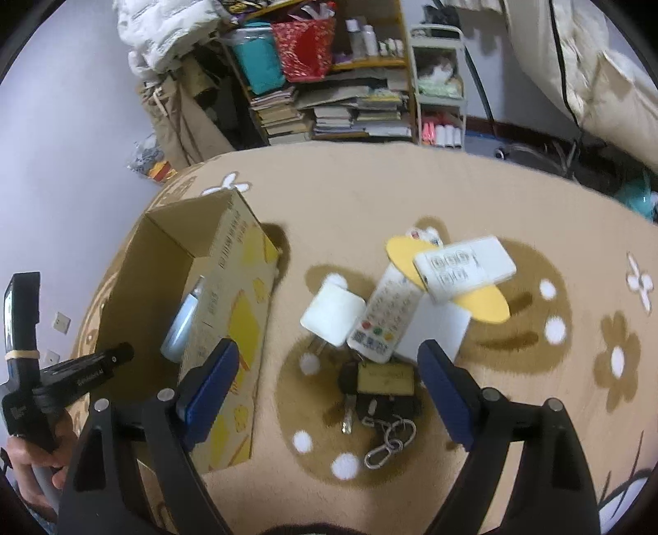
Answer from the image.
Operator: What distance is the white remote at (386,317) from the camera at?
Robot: 0.22 m
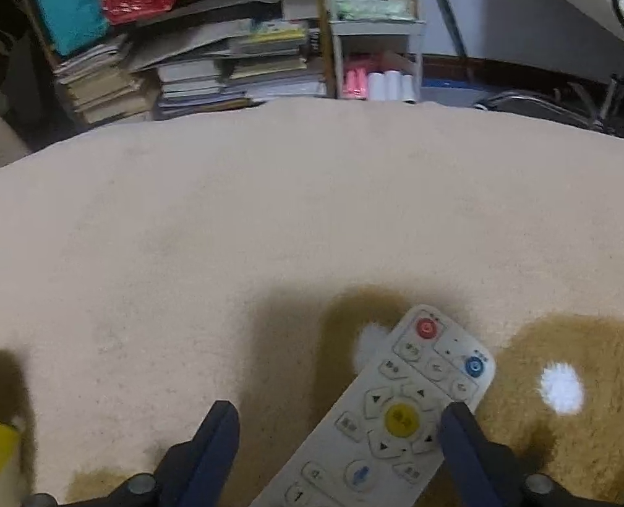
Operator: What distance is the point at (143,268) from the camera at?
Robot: 0.18 m
